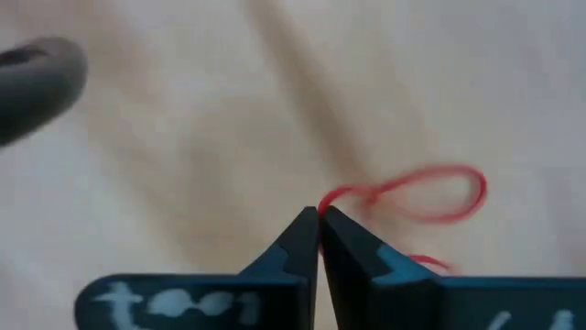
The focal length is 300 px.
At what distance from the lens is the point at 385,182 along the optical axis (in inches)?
5.01

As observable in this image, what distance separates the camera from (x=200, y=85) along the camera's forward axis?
115 millimetres

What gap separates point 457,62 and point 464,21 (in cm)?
1.4

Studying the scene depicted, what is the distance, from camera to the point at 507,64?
0.112 meters

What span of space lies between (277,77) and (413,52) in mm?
52

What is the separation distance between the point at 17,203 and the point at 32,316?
6.5 centimetres

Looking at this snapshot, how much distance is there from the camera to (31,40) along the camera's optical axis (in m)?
0.110

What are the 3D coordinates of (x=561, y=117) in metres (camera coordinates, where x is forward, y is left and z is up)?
(0.119, -0.108, 0.020)

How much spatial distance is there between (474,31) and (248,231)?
12.1 cm

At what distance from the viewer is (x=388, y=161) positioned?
0.124m

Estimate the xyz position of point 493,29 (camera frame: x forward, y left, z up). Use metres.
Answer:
(0.108, -0.073, 0.051)

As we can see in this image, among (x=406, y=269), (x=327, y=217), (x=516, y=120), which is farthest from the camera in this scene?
(x=516, y=120)

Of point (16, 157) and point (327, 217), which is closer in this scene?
point (327, 217)

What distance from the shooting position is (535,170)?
126 mm

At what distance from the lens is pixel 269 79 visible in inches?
4.48

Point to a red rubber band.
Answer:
[430,192]

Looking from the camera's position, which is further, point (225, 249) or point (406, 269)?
point (225, 249)

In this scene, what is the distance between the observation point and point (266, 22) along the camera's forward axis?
10.7 centimetres
